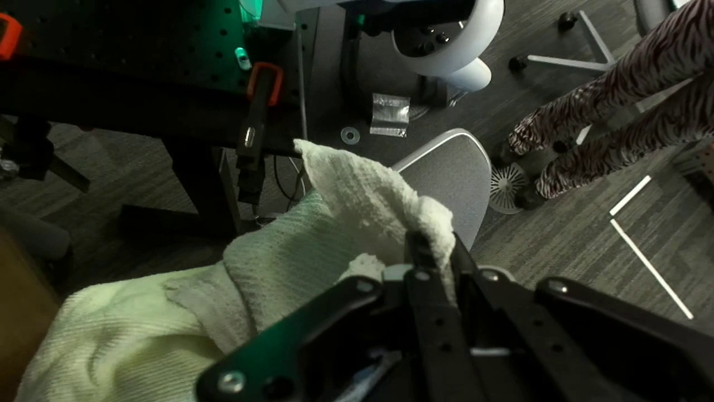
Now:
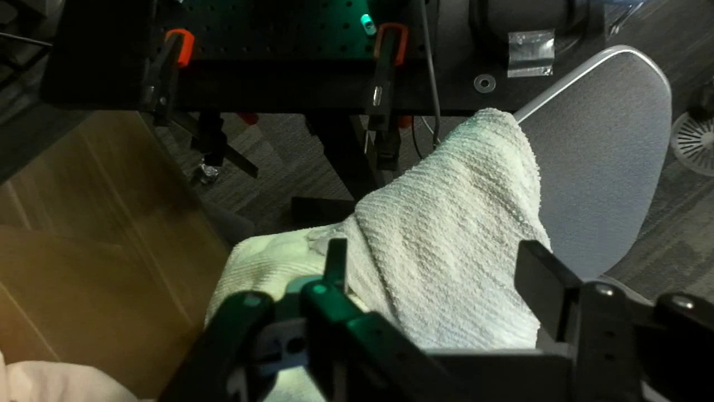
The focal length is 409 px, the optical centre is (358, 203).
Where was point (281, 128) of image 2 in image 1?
hidden
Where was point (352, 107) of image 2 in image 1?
[218, 140]
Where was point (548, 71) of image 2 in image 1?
[402, 133]
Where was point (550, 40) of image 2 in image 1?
[406, 107]
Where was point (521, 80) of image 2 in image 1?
[381, 137]
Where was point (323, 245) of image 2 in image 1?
[186, 297]
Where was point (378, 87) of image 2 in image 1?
[251, 128]
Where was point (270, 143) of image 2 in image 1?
[99, 140]
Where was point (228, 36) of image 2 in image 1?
[72, 35]
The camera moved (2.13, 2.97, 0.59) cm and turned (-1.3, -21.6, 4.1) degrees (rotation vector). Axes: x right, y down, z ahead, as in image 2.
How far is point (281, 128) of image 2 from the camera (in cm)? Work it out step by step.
Same point in image 1: hidden, so can't triangulate
Depth by eye ≈ 154.0 cm
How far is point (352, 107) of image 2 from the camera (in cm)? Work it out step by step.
Same point in image 1: (218, 140)
Lens distortion: small
Without the rotation = (218, 140) rotated by (1.3, 21.6, -4.1) degrees = (373, 138)
Disparity in y = 138 − 107 = 31 px
Pixels from centre = 138 − 203 = -65 px
Depth = (focal length × move down − pixels from centre × move ahead) ÷ disparity = (409 × 2.97 − (-65) × 0.59) ÷ 31 = (1214.73 − (-38.35)) ÷ 31 = 1253.08 ÷ 31 = 40.4 cm
